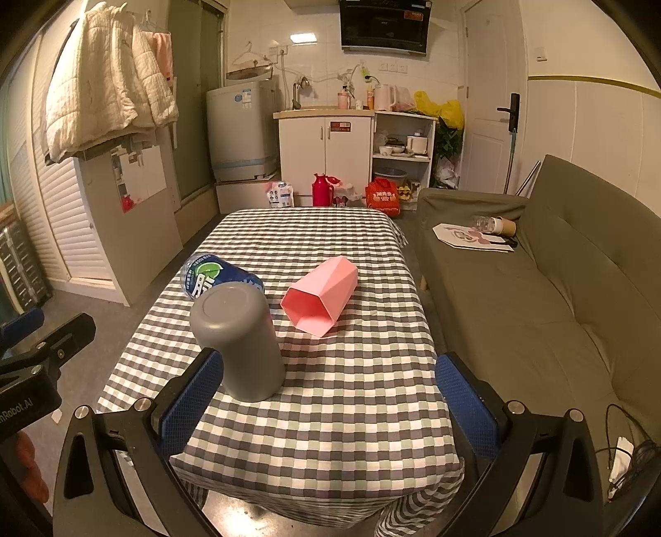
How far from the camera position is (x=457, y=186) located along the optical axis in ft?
6.587

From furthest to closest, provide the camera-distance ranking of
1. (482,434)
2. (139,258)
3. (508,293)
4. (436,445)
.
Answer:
(139,258), (508,293), (436,445), (482,434)

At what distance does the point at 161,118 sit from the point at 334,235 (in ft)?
3.483

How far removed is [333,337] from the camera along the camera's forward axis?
11.28 inches

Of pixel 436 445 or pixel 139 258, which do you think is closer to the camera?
pixel 436 445

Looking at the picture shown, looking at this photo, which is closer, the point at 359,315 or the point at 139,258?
the point at 359,315

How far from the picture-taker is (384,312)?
0.322 metres

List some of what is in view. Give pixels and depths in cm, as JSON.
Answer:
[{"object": "checkered table", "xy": [331, 413], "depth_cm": 21.1}, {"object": "grey-green sofa", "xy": [537, 310], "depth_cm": 58.2}, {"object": "grey cup", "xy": [240, 343], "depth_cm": 17.5}, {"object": "pink faceted cup", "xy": [320, 293], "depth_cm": 26.1}]

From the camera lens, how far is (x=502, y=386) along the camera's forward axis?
0.412 meters

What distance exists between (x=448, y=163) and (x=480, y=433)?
93.04 inches

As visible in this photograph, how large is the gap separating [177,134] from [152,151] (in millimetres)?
322

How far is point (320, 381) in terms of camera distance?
24.1cm

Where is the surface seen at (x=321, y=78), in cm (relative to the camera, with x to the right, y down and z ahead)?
(-8.6, -173.5, 173.0)

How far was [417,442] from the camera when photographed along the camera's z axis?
0.180 m

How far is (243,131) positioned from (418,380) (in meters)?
1.960

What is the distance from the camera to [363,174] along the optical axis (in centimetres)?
185.1

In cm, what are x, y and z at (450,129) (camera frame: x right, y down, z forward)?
(97.7, -119.7, 165.8)

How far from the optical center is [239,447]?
0.178 m
